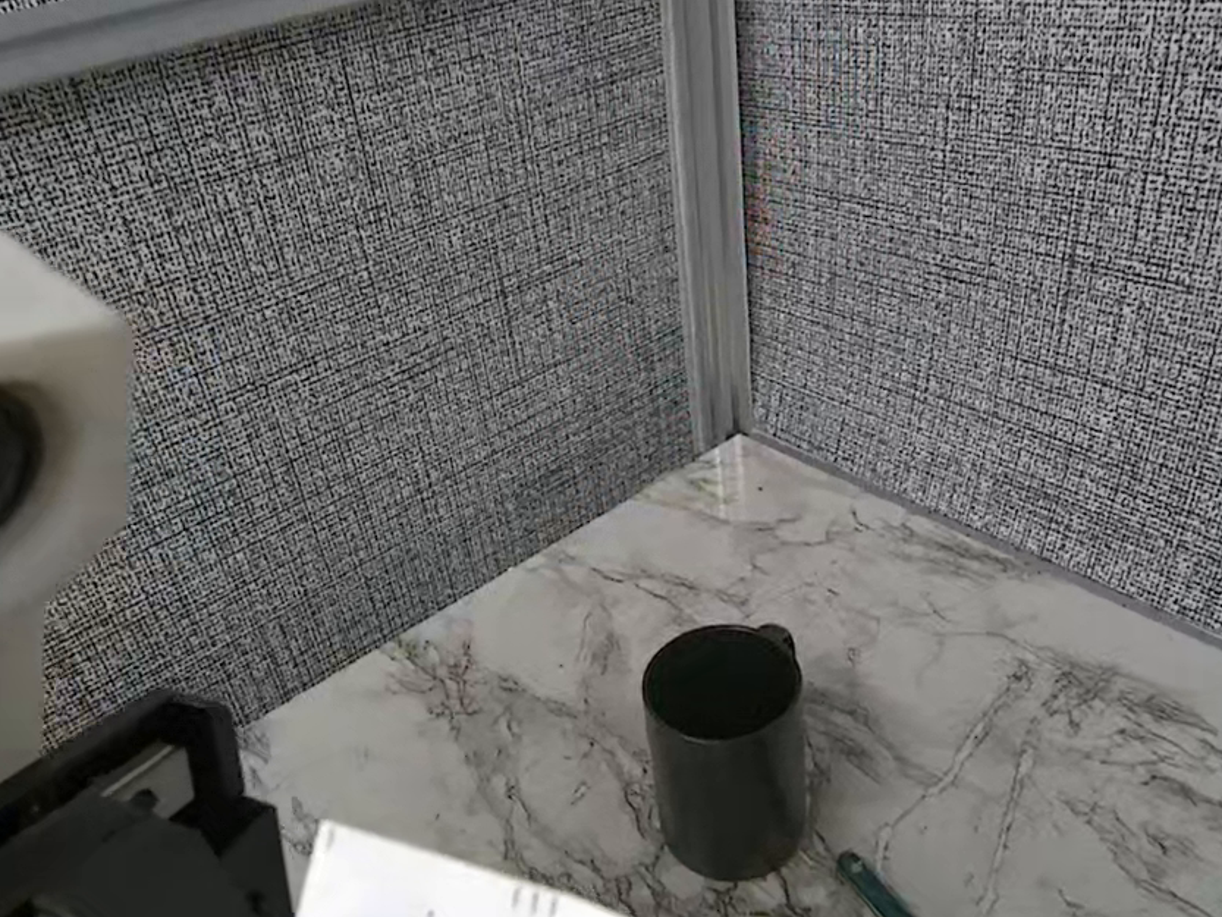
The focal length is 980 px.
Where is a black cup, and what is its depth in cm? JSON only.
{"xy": [725, 672], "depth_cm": 53.9}
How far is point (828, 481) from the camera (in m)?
0.824
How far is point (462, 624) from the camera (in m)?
0.742
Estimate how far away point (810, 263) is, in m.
0.813
